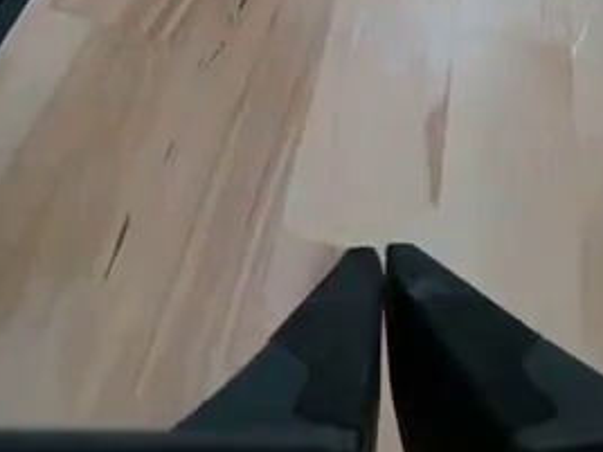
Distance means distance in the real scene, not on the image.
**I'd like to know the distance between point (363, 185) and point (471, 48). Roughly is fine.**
3 in

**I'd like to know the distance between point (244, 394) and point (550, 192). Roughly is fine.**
7 in

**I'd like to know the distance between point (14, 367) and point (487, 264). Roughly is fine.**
5 in

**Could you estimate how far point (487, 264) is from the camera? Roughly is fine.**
8 in

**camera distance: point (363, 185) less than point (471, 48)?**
yes

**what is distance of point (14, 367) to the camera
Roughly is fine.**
7 in

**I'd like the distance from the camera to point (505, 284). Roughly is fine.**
8 in

